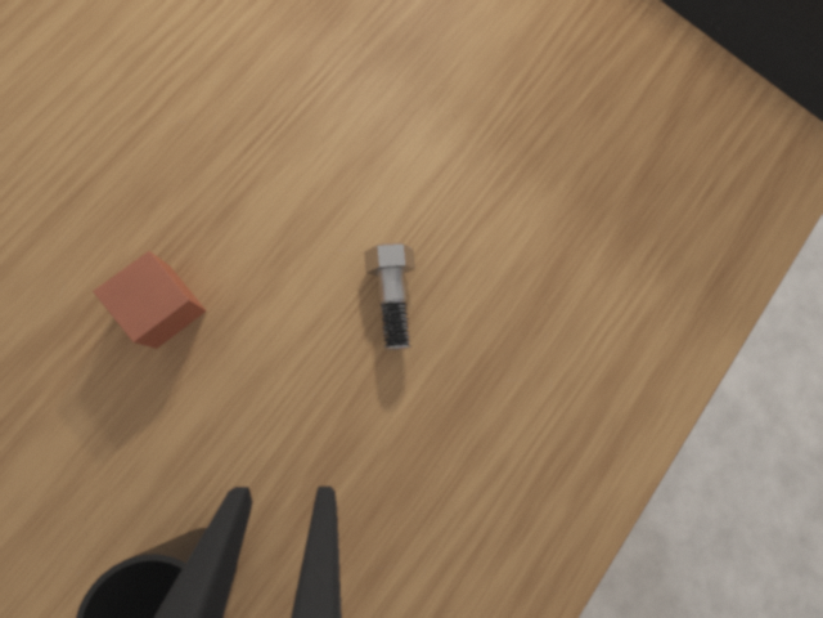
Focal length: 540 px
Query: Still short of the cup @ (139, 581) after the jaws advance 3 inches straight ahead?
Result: Yep.
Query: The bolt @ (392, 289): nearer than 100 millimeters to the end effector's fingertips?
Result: Nope.
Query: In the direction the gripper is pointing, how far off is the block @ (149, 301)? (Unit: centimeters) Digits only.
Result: 22.3
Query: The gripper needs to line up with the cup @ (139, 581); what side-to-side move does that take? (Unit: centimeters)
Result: left by 13.3
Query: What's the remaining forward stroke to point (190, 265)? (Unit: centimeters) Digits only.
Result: 27.7
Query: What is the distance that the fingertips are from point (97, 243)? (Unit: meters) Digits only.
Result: 0.355
